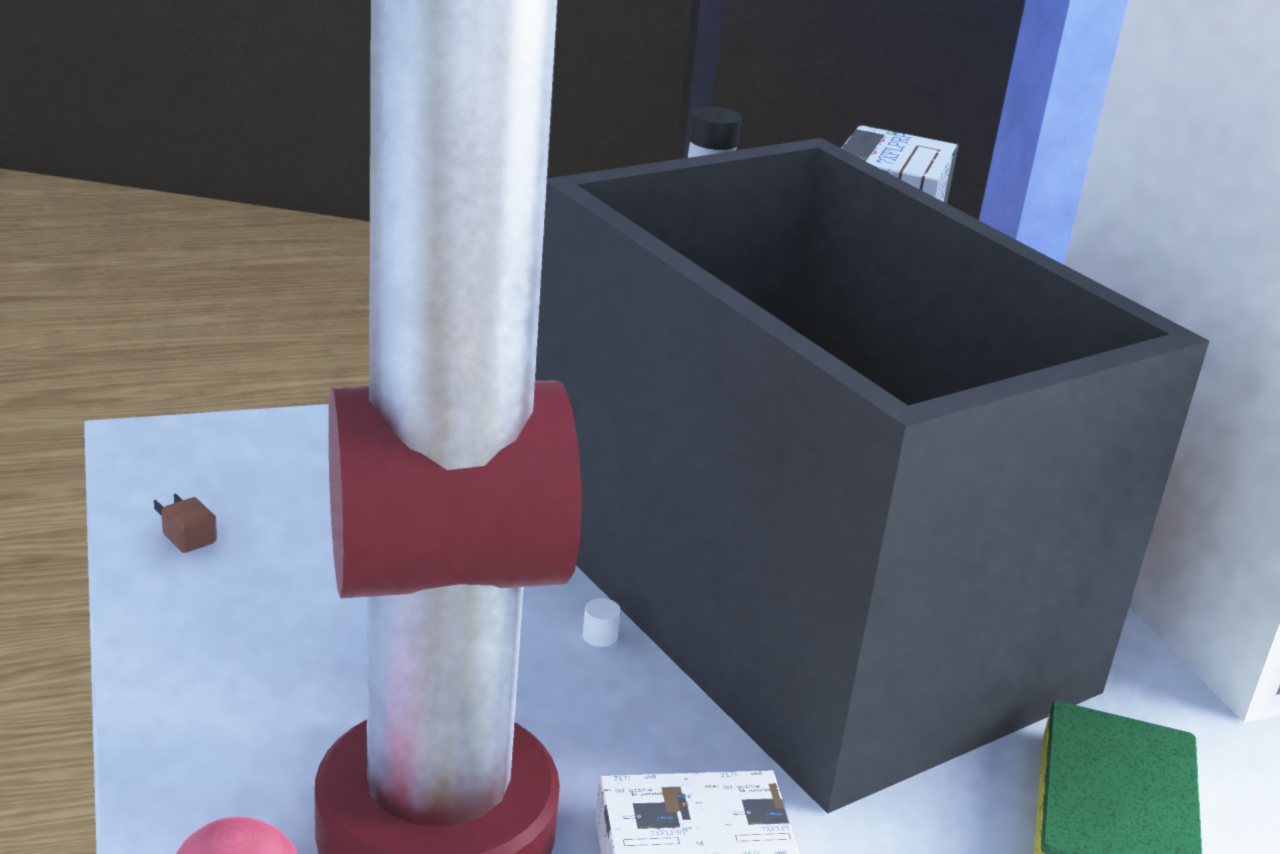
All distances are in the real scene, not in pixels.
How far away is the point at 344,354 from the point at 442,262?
2524mm

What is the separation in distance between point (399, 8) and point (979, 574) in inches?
15.37

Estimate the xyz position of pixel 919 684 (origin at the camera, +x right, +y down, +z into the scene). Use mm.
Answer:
(136, 125, 769)

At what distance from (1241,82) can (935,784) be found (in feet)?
1.304

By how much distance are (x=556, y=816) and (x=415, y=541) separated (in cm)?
18.7

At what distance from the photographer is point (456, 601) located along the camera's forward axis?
637 millimetres

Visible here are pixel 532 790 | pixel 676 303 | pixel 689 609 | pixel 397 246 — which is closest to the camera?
pixel 397 246

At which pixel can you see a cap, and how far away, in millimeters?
[601, 622], 867 millimeters

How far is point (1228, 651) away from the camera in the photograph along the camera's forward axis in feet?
2.875

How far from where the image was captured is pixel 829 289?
0.984 m

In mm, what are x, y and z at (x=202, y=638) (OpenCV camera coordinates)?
(-235, 114, 850)

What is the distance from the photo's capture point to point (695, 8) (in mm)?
2604

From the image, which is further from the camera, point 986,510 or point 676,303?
point 676,303

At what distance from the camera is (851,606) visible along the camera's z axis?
726mm

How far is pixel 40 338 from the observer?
117.51 inches

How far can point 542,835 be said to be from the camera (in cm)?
70.8

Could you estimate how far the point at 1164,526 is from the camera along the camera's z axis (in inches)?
36.16

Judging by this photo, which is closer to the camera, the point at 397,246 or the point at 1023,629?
the point at 397,246
